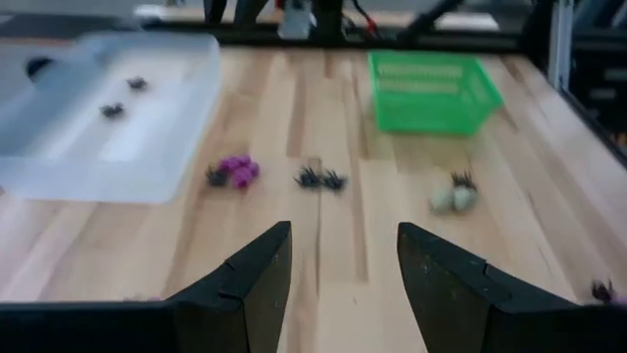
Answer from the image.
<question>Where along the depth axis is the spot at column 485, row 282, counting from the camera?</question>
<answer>approximately 65 millimetres</answer>
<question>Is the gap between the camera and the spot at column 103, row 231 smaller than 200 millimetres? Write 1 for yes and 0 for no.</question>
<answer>0</answer>
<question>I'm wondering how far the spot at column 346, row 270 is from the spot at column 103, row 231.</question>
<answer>approximately 233 millimetres</answer>
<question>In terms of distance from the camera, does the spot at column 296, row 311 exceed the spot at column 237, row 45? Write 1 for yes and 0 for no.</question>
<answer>0</answer>
